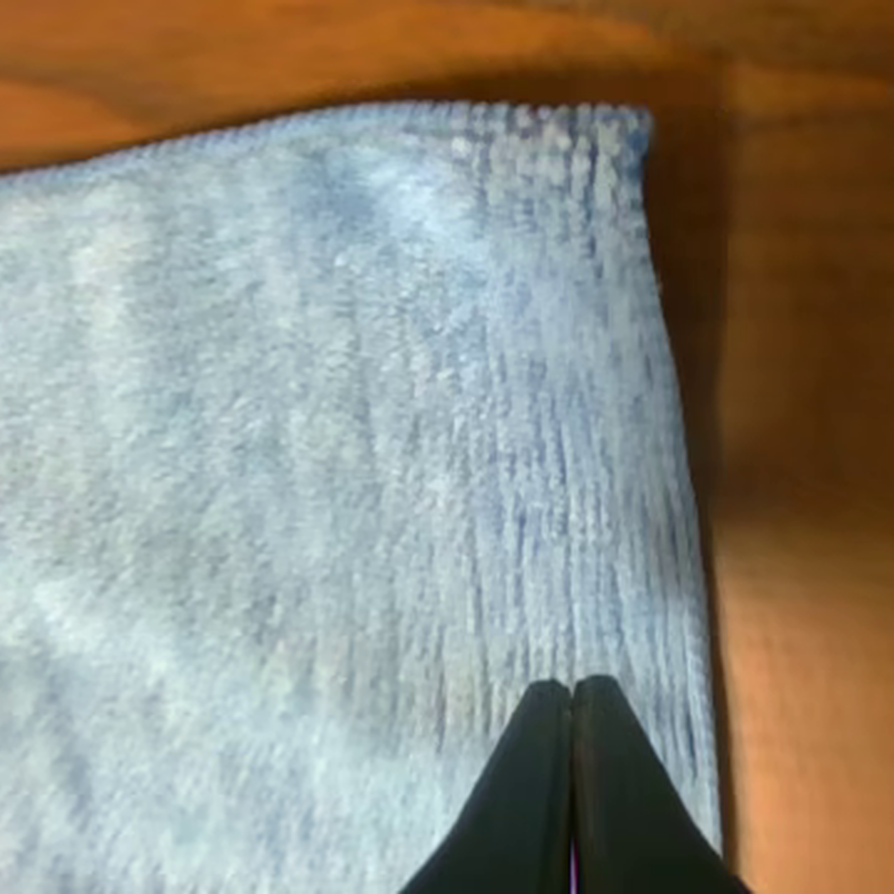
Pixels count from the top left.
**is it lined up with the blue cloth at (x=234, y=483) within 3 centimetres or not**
No

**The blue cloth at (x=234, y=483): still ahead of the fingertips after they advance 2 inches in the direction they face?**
No

